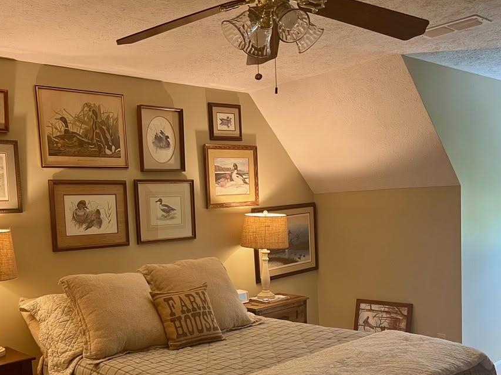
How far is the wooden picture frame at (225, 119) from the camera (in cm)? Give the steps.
Endpoints: (224, 103), (224, 140)
Actual span ≈ 29.1 cm
Span in the image = 140 - 103 = 37 px
Focal length ≈ 560 px
Distance = focal length × actual span / span in the image = 560 × 29.1 / 37 = 440.4 cm
